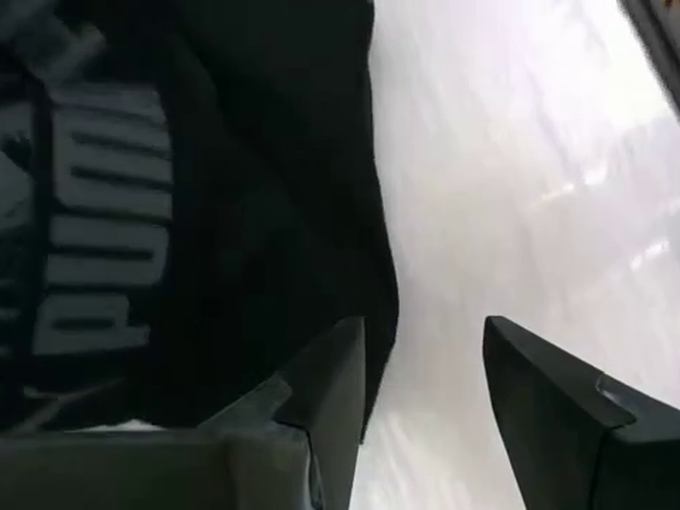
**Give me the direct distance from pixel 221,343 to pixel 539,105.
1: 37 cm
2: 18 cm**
2

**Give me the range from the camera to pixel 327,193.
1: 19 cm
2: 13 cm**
1

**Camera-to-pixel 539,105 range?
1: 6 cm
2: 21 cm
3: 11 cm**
2

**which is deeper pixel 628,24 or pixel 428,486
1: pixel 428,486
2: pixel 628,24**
2

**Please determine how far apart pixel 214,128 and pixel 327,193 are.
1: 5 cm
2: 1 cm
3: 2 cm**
1

